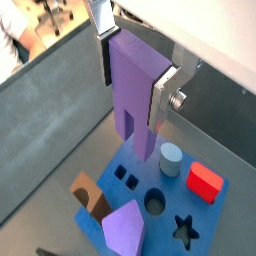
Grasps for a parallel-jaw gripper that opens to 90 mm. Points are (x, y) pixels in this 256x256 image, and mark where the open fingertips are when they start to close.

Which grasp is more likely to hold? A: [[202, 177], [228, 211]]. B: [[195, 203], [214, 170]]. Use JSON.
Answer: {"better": "B", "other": "finger_hits_object"}

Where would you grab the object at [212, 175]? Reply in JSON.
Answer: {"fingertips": [[183, 176], [222, 194]]}

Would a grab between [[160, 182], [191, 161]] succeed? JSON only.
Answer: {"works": false, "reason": "blocked"}

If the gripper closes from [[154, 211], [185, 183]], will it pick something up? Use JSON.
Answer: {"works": false, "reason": "misses"}

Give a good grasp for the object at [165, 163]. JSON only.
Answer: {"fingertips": [[153, 159], [187, 165]]}

